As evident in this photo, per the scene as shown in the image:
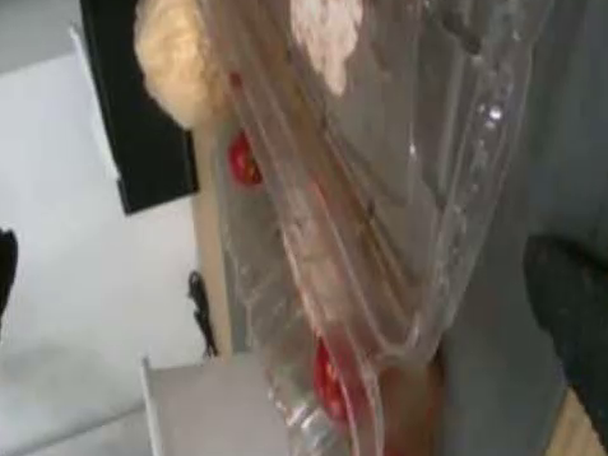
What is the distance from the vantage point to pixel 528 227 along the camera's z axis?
0.15 metres

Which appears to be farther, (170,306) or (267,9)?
(170,306)

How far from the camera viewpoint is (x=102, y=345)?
99.6cm

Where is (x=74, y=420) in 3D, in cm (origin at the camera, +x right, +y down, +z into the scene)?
(-40.7, 25.6, 104.8)

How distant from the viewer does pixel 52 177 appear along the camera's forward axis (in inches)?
32.41

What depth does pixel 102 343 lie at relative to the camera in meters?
0.99

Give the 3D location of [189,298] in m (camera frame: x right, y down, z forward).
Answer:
(-0.194, 0.088, 1.019)

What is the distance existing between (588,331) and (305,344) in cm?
16.4

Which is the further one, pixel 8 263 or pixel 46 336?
pixel 46 336

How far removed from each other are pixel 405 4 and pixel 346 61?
0.03 metres

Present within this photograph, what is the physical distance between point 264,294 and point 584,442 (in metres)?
0.17

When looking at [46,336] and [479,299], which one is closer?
[479,299]

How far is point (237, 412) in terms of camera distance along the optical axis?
0.35 meters

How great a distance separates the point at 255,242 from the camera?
31.6 cm

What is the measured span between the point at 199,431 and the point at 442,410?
0.562 feet

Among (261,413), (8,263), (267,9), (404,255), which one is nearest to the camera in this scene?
(8,263)

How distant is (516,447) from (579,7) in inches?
3.49

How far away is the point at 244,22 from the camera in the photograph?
25.1cm

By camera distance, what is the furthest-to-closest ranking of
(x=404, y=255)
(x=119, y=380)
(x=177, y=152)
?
(x=119, y=380), (x=177, y=152), (x=404, y=255)

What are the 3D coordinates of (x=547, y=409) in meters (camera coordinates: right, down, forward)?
(0.056, 0.032, 0.152)

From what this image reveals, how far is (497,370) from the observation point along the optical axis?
17.1 cm

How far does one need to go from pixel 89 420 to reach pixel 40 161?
1.370 feet

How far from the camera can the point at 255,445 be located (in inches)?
13.45
